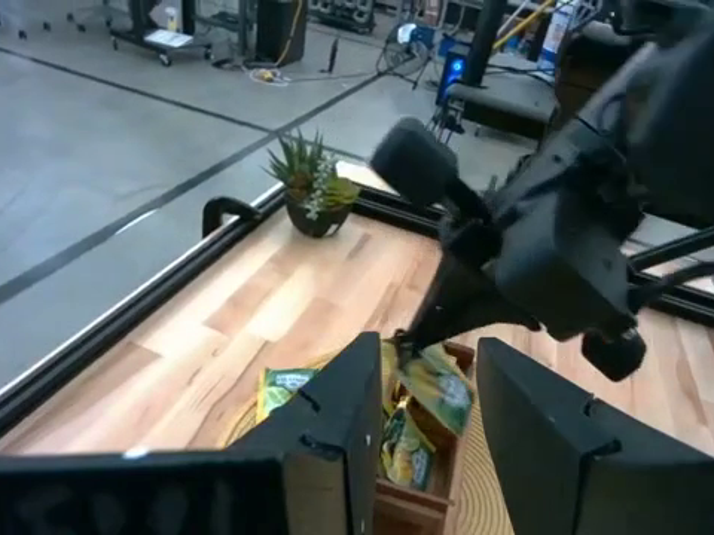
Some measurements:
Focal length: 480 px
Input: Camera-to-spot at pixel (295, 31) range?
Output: 4.602 metres
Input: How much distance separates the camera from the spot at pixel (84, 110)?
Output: 3.148 metres
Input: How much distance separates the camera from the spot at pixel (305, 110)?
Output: 3.762 metres
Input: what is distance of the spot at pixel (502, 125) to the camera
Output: 1.000 metres
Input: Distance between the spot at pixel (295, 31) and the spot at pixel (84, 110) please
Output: 2.221 metres
